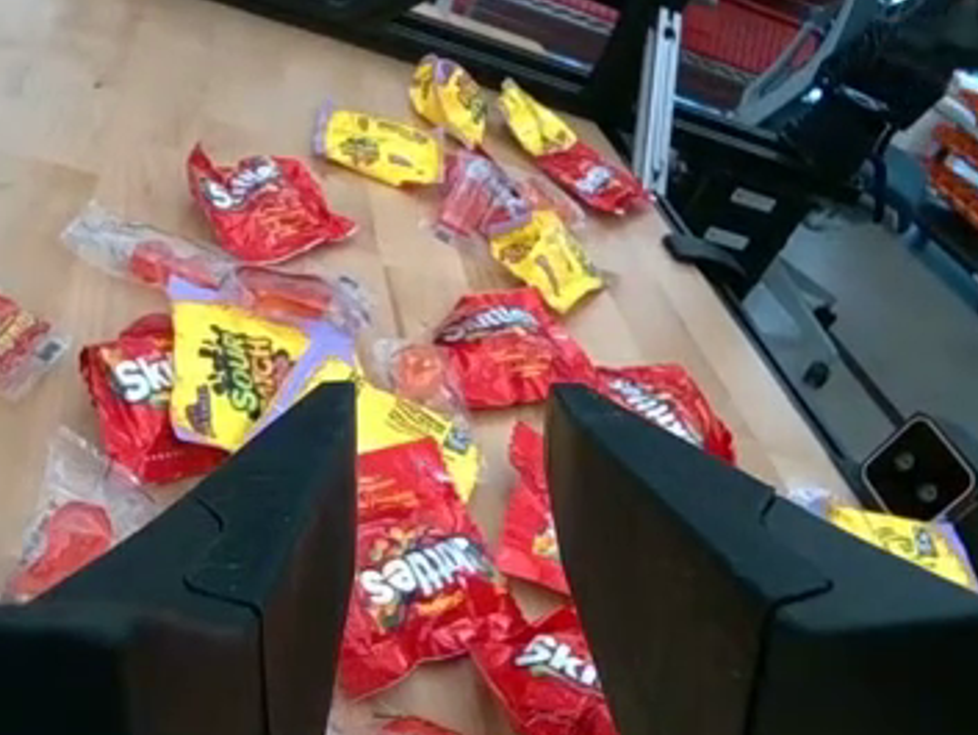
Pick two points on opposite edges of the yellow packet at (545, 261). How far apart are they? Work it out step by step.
Real span ≈ 5.2 cm
Edge pixels: (519, 224), (574, 303)
Apparent span = √((574 - 519)² + (303 - 224)²) = 96 px
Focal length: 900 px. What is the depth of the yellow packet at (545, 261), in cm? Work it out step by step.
Distance from the camera = focal length · real span / apparent span = 900 · 5.2 / 96 = 48.8 cm
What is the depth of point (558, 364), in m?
0.406
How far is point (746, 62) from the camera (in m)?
2.959
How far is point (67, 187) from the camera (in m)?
0.399
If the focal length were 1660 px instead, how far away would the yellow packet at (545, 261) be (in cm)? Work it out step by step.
Distance from the camera = focal length · real span / apparent span = 1660 · 5.2 / 96 = 89.9 cm
